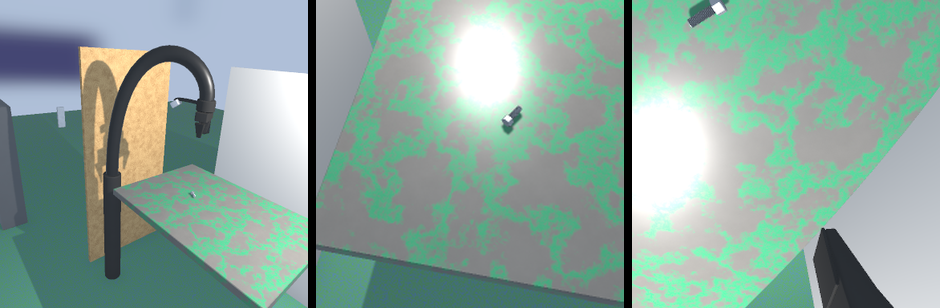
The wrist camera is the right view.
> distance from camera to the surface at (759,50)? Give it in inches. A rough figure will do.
16 in
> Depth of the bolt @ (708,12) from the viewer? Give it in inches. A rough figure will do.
14 in
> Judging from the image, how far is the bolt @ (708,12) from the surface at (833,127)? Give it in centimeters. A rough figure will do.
19 cm
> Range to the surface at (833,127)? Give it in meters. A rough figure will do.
0.47 m
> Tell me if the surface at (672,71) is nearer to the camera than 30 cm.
No
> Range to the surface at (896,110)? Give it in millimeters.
469 mm
